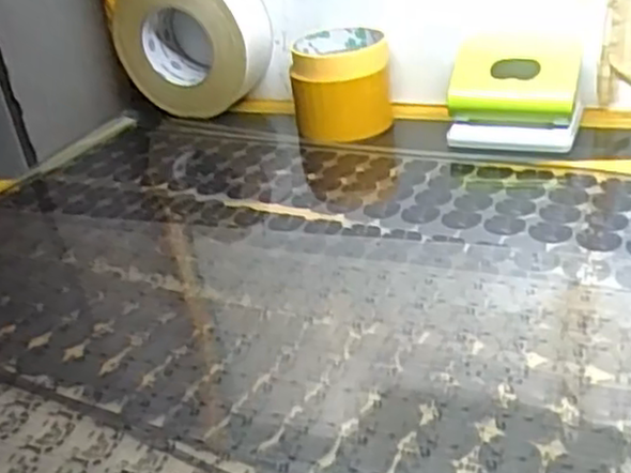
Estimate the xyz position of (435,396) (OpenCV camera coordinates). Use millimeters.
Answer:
(59, 78, 374)

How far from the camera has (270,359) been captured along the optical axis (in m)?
0.42

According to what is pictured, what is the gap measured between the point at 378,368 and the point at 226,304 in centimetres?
11.6

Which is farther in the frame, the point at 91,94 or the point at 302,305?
the point at 91,94

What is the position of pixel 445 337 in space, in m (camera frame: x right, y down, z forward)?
(0.070, 0.055, 0.413)

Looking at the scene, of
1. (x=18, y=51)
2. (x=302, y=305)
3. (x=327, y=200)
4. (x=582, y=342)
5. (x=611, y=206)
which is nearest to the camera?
(x=582, y=342)

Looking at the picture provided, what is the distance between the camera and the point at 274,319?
1.463ft

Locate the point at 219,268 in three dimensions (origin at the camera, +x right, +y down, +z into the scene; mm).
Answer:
(-63, 21, 507)

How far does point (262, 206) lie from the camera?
22.82 inches

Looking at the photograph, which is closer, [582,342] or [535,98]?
[582,342]

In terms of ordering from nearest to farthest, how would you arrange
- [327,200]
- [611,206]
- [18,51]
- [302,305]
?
[302,305]
[611,206]
[327,200]
[18,51]

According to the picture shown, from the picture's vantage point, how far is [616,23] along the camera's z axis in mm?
621

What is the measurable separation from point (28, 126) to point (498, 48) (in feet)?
2.16

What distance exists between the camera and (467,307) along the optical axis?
43.1 cm

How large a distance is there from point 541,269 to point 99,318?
27.0cm

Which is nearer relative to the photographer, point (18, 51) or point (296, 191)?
point (296, 191)

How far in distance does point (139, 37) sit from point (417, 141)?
0.29 m

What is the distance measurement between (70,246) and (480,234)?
292mm

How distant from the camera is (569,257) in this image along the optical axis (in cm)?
46.7

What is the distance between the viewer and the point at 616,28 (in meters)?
0.62

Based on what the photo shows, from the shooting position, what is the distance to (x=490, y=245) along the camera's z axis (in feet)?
1.60

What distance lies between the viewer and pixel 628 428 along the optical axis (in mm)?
341

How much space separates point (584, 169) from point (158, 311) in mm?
323
